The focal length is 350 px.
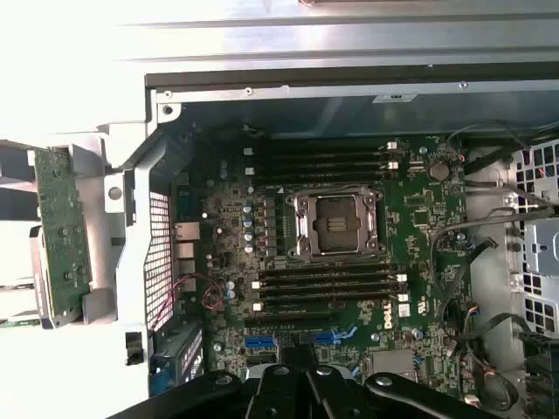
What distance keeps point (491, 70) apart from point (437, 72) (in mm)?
37

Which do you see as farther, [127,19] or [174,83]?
[127,19]

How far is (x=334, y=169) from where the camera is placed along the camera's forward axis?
363mm

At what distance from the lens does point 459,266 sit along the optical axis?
1.172 ft

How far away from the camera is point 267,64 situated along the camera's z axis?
386 millimetres

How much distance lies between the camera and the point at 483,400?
1.198 feet

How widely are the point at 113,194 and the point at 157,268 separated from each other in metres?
0.081

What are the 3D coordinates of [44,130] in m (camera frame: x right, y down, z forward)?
(-0.260, -0.092, 0.377)

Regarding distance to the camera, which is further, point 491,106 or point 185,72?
point 491,106

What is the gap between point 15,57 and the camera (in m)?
0.380

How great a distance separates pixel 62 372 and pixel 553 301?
1.681 feet

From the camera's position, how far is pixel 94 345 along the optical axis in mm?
368

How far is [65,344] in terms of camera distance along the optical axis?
36.7 centimetres

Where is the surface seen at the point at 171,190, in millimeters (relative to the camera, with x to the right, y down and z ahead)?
(-104, -22, 332)

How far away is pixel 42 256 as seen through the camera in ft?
0.957

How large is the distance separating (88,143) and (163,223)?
15.0 centimetres

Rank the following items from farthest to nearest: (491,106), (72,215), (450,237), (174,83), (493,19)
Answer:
(493,19) > (450,237) > (72,215) > (491,106) > (174,83)

